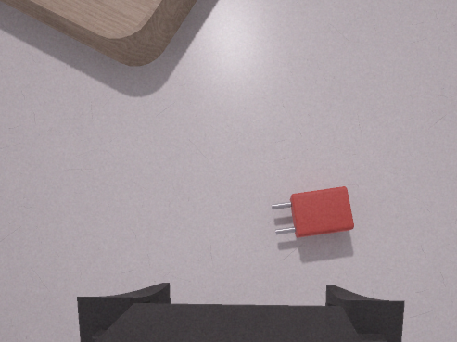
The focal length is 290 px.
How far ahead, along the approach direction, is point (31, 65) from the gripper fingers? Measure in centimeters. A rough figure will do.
11 centimeters
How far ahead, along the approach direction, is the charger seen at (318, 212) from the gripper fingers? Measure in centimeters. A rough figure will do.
5 centimeters
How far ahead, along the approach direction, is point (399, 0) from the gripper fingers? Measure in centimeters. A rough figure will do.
12 centimeters
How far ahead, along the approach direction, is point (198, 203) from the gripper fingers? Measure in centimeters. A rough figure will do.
7 centimeters
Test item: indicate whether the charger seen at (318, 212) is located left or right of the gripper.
right
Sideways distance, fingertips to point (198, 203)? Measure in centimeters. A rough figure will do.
left: 4 centimeters
